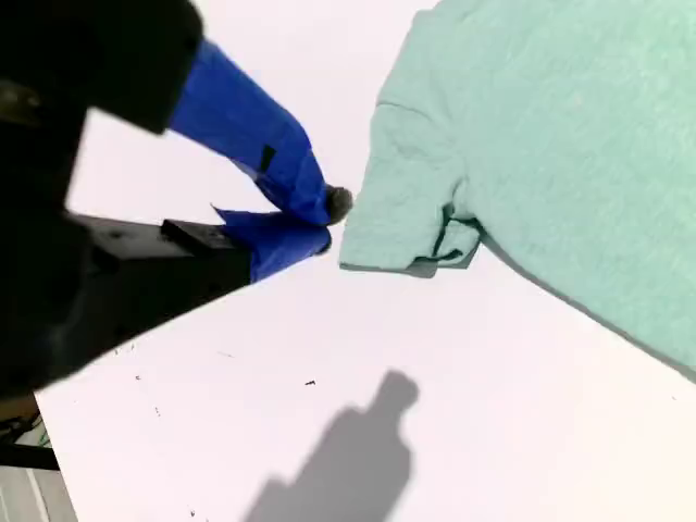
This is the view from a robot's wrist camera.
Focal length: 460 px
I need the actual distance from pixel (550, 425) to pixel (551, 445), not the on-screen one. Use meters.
Around 0.006 m.
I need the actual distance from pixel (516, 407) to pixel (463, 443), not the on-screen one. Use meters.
Around 0.023 m.
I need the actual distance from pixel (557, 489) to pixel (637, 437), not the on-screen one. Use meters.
Around 0.029 m.
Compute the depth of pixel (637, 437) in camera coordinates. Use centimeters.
Approximately 13.7 cm.
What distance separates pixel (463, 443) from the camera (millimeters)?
About 162 mm from the camera.
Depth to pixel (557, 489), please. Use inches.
5.6 in from the camera.
